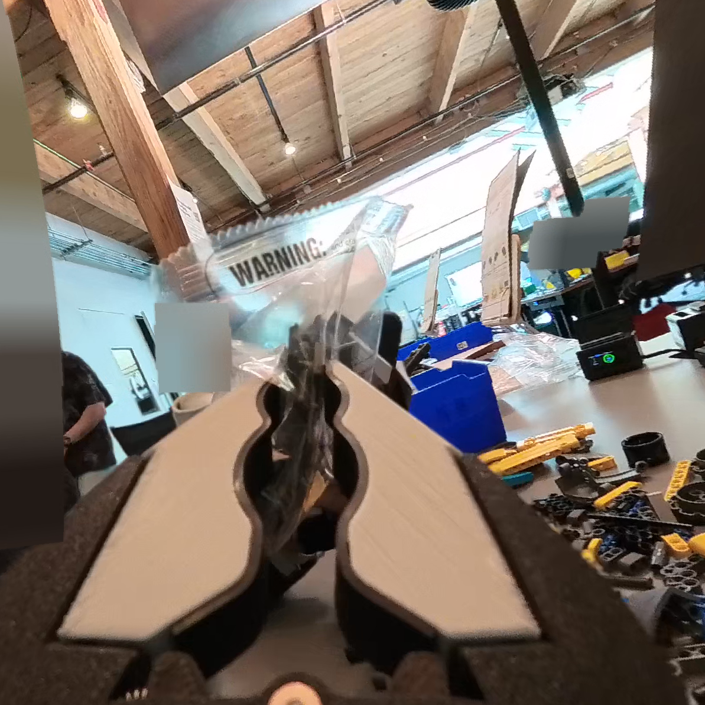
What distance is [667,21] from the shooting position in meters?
0.443

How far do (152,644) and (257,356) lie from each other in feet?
0.279

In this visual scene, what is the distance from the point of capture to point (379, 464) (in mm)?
93

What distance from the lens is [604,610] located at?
0.067m

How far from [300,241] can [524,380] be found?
0.707 meters

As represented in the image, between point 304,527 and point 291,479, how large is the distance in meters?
0.200

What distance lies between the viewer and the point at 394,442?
0.100 m

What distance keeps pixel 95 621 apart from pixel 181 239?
2.205 m

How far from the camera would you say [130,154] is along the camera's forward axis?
2.085 meters

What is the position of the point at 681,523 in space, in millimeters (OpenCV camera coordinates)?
(203, 109, 306)

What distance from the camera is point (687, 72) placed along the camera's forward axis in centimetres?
41.7

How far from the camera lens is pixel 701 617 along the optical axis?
0.739 feet

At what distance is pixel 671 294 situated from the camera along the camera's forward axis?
4.967 metres

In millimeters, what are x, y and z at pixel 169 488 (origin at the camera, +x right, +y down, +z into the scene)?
(-34, 25, 82)

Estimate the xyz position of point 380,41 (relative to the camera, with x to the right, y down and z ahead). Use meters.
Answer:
(0.209, -2.771, 4.784)

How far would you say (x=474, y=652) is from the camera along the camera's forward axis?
59mm
